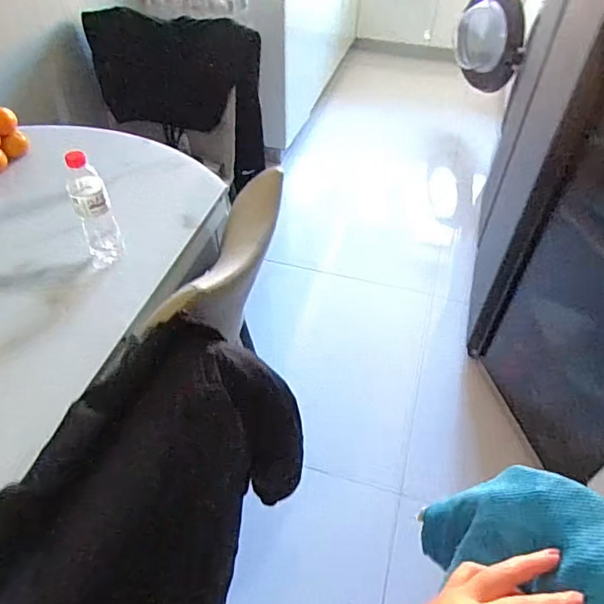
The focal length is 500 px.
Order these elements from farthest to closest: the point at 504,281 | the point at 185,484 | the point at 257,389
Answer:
the point at 504,281 → the point at 257,389 → the point at 185,484

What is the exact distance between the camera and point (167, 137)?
1.698 m

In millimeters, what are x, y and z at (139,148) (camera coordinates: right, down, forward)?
(-383, -362, 1174)

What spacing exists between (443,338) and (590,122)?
1642mm

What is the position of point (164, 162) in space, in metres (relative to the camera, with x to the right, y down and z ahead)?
(-0.319, -0.322, 1.155)

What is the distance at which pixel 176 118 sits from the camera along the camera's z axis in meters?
1.658

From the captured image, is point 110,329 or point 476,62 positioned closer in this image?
point 110,329

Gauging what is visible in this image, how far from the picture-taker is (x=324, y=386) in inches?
108.86

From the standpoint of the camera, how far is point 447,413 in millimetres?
2527

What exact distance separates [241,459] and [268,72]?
1.792m

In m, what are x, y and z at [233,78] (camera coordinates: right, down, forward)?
(-0.210, -0.685, 1.528)

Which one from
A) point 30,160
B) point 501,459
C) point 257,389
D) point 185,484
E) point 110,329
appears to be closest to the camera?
point 185,484

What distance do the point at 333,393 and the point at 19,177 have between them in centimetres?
199.1

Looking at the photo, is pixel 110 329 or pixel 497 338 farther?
pixel 497 338

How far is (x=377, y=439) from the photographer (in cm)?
256.7

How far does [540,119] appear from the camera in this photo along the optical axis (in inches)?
60.48

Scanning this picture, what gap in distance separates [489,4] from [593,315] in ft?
6.051

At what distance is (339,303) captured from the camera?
9.202 feet

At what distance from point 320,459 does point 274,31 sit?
2.003 meters

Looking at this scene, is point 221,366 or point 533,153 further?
point 533,153

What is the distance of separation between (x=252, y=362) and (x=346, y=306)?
2.055m

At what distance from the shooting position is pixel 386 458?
2551mm

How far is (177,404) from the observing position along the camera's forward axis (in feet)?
2.077
